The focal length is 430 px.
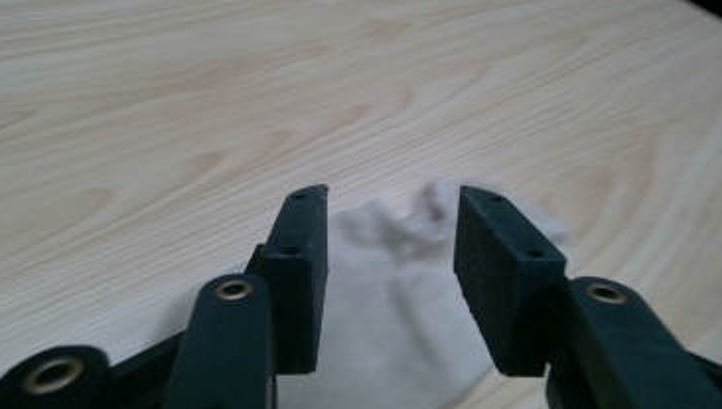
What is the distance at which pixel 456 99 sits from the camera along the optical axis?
0.255m

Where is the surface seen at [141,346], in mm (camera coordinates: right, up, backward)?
(-75, -48, -143)

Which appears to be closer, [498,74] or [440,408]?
[440,408]

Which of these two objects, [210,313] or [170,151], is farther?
[170,151]

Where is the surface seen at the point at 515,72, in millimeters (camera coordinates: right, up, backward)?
(102, 88, -284)

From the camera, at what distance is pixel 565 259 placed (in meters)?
0.074

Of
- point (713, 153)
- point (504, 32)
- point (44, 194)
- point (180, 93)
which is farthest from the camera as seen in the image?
point (504, 32)

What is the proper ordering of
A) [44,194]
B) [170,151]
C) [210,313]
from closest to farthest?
[210,313] → [44,194] → [170,151]

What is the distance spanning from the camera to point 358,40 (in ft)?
0.906

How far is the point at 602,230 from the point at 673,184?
6.8 centimetres

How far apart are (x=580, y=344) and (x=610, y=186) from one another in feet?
0.641

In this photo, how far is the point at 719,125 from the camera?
0.928ft

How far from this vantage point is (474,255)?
0.095 m

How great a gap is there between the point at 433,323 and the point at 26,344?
14.1 cm

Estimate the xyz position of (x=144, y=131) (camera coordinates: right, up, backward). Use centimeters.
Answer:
(-10.3, 3.5, -20.0)

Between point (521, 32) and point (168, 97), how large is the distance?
25.2 cm

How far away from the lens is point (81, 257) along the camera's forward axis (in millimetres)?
158

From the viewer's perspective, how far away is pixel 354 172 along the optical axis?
0.675 feet

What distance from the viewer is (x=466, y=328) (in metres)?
0.167

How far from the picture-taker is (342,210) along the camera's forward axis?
0.192 m

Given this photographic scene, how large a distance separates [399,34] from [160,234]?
0.205 metres

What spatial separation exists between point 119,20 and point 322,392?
242 mm

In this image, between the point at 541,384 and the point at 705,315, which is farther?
the point at 705,315
